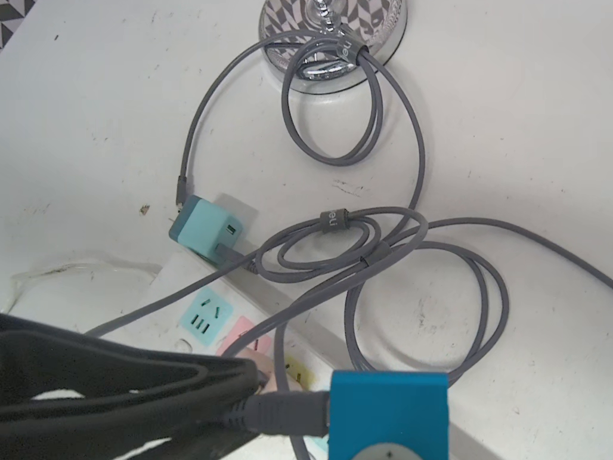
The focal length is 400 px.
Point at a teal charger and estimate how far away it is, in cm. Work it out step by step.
Position in the image: (204, 228)
Opposite edges: (179, 213), (233, 245)
Apparent size = √((233 - 179)² + (245 - 213)²) = 63 px
True size ≈ 5.1 cm
Distance = focal length × true size / apparent size = 400 × 5.1 / 63 = 32.4 cm
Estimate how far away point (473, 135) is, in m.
0.338
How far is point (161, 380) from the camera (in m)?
0.107
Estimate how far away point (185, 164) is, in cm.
38.4
